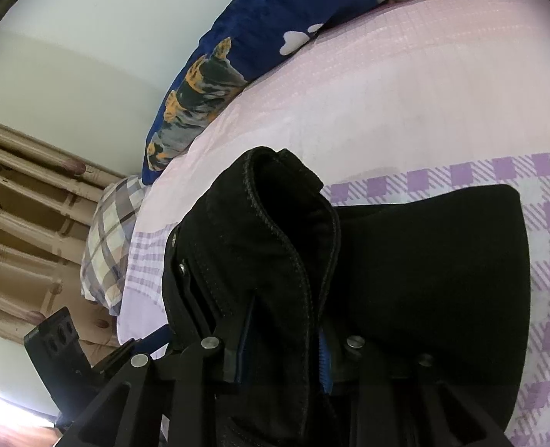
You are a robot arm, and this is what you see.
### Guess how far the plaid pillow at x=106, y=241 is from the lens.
Around 65.5 cm

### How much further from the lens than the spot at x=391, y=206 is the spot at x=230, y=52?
Around 15.2 cm

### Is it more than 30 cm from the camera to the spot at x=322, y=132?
Nope

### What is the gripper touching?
Black fabric, possibly a garment

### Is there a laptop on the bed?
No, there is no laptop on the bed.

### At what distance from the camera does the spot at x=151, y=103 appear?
Around 55.2 cm

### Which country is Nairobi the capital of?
Kenya

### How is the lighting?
Bright enough, with dark shadows in the black areas

